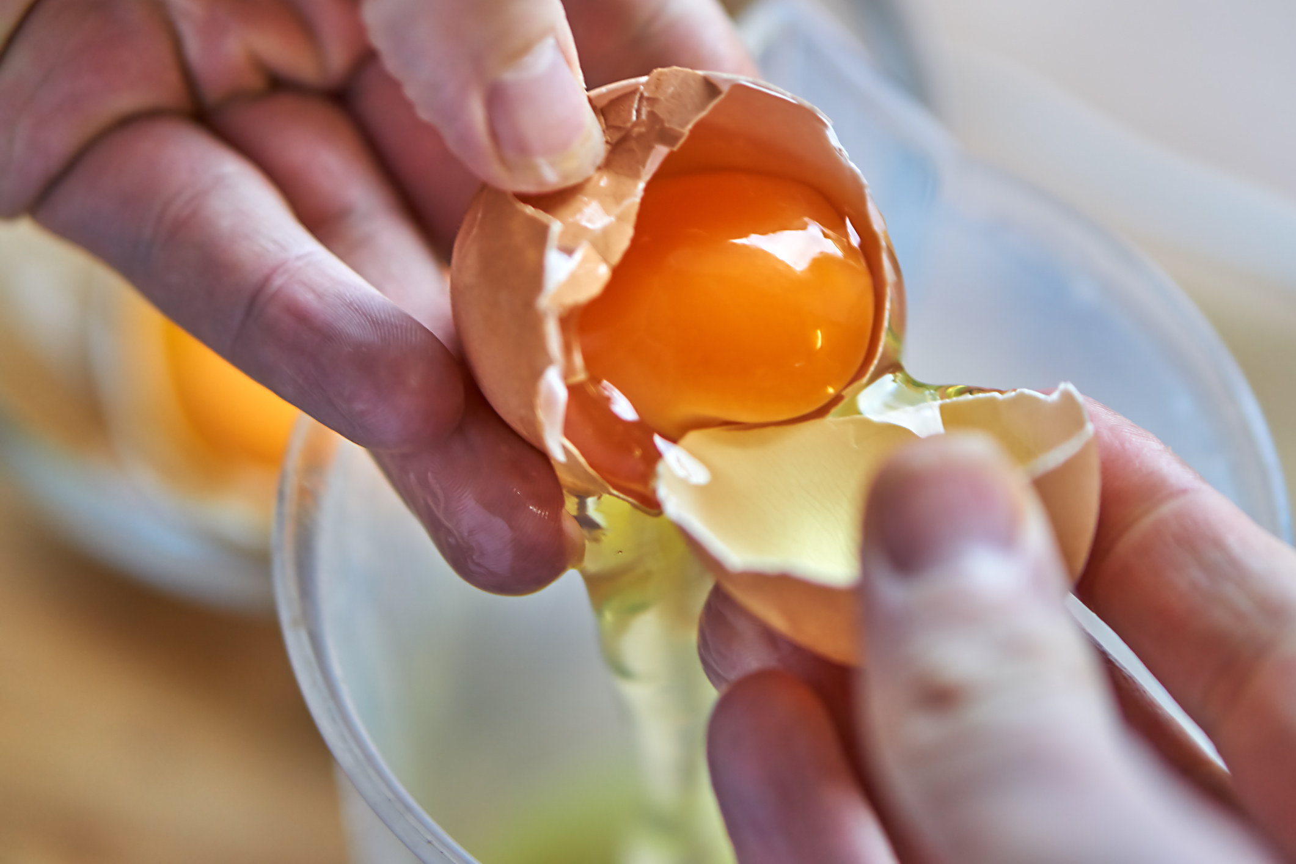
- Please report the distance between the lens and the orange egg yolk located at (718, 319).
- The depth is 16.6 cm.
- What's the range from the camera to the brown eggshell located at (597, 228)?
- About 15.7 cm.
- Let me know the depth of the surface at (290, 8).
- Close to 21.9 cm.
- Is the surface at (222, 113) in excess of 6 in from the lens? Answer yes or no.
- Yes.
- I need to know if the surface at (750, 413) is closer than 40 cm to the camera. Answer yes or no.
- Yes.
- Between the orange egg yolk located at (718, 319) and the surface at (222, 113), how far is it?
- Best guess: 9.3 cm.
